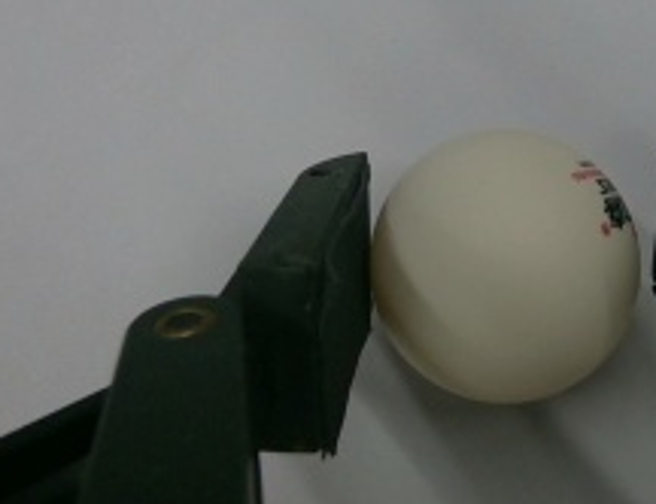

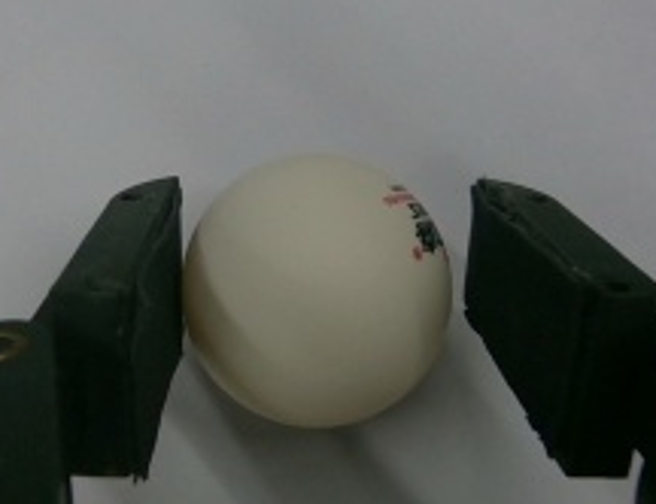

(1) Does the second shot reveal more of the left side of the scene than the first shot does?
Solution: no
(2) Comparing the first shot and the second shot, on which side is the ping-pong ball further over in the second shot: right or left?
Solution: left
